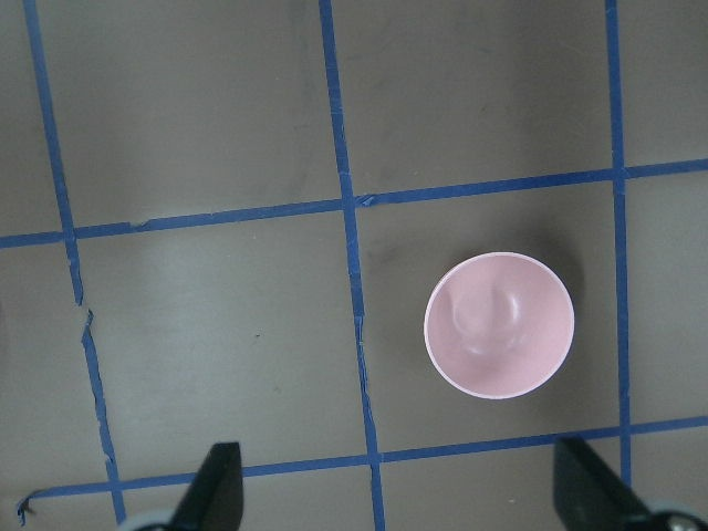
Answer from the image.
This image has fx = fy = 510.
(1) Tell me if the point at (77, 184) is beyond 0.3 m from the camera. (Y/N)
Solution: Y.
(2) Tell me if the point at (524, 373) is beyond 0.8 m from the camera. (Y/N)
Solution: N.
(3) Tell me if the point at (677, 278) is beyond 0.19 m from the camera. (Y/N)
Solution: Y.
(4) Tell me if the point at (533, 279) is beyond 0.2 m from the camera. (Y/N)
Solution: Y.
